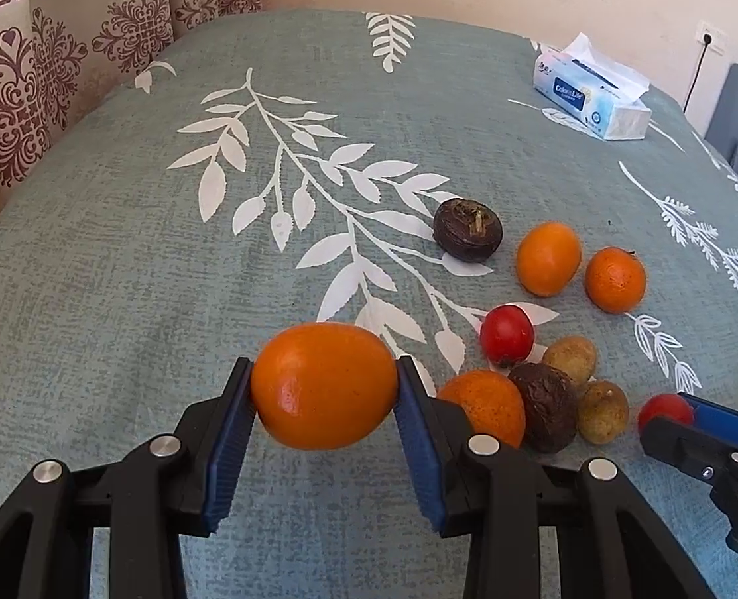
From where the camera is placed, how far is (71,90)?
33.1cm

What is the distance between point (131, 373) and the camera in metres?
0.146

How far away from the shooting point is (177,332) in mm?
167

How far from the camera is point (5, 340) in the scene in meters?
0.129

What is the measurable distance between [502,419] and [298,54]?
415 mm

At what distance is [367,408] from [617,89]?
1.435 feet

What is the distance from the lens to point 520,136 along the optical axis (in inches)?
12.64

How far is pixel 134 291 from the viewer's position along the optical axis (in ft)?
0.566

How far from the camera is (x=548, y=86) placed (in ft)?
1.278

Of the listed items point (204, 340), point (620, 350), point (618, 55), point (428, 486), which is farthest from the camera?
point (618, 55)

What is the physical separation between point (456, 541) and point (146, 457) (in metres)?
0.113

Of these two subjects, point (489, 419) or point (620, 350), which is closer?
point (489, 419)

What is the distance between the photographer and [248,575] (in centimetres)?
11.2

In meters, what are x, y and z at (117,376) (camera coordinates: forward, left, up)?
(0.142, 0.102, -0.034)

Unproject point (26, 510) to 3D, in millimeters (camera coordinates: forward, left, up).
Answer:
(48, 61, -42)

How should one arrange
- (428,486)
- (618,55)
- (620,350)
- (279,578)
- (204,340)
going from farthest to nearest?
(618,55) → (620,350) → (204,340) → (279,578) → (428,486)

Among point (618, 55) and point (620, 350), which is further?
point (618, 55)

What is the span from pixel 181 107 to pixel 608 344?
1.140 ft

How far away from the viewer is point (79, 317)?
0.152 m

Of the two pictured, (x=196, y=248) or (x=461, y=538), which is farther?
(x=196, y=248)

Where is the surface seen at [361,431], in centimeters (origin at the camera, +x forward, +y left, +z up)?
(10.8, 0.1, -3.6)

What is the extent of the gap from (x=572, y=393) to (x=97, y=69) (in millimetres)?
550

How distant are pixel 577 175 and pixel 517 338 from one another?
0.207 metres
